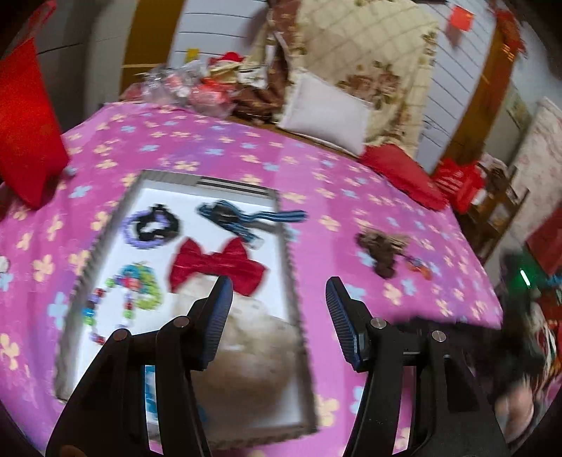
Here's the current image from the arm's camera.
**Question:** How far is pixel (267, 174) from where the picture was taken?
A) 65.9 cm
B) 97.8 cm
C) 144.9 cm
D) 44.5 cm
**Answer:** D

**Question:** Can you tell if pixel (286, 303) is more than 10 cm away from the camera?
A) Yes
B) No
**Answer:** A

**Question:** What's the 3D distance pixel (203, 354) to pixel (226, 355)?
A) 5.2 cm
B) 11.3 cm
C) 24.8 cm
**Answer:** B

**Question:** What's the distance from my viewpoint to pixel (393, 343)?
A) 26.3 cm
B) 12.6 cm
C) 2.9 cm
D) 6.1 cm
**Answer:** D

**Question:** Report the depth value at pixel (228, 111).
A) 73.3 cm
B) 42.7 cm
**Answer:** A

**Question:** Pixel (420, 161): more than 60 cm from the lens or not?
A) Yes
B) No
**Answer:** A

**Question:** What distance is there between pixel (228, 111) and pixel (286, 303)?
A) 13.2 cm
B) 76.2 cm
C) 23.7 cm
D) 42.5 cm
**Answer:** B

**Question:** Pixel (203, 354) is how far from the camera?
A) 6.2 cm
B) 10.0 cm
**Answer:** A

